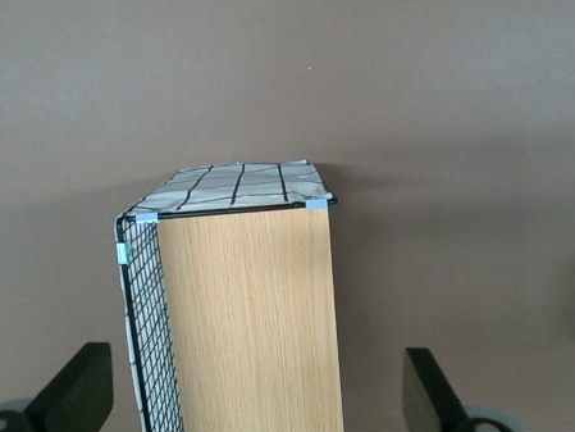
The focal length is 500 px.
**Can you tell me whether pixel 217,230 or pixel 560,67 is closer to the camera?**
pixel 217,230

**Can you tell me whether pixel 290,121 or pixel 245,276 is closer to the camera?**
pixel 245,276

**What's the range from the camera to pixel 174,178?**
about 546 mm

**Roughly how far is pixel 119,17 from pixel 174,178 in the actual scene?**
about 185 mm

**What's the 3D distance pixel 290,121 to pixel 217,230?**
about 216 mm

